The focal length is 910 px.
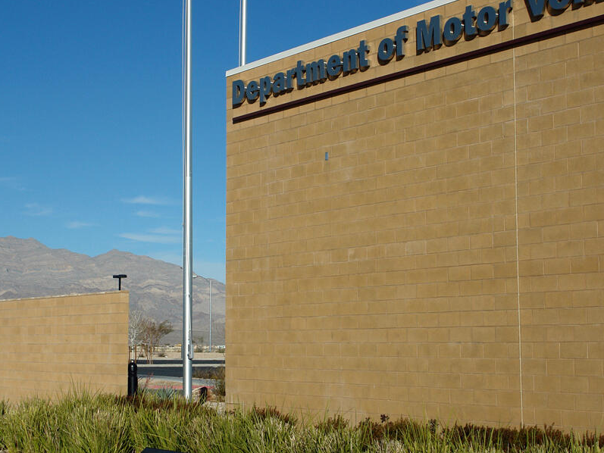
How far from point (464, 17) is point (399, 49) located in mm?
1432

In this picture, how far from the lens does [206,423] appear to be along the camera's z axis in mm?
13953

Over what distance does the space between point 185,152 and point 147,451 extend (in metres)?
9.87

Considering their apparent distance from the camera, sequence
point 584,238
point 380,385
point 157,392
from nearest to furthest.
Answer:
point 584,238 → point 380,385 → point 157,392

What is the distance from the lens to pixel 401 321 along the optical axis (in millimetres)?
15997

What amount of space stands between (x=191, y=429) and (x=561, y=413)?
18.2ft

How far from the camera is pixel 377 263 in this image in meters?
16.5

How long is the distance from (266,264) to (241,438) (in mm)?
5965

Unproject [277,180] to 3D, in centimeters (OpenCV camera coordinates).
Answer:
(-51, -95, 1883)

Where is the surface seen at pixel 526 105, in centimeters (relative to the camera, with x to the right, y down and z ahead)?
(353, -190, 1461)

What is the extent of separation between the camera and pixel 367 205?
16848 millimetres

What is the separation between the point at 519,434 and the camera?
12654 mm

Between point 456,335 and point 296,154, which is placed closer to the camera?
point 456,335

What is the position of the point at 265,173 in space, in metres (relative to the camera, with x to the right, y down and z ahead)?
(-0.77, -1.12, 19.13)

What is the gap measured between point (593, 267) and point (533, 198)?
1454 millimetres

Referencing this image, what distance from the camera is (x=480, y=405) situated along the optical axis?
14.7 m

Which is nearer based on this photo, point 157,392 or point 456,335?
point 456,335

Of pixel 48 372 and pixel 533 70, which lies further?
pixel 48 372

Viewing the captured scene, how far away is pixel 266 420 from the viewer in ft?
45.0

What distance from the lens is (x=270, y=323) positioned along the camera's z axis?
729 inches

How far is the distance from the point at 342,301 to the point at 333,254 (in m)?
0.91

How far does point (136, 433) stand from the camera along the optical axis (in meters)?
14.5

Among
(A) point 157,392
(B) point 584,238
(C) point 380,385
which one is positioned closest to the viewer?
(B) point 584,238
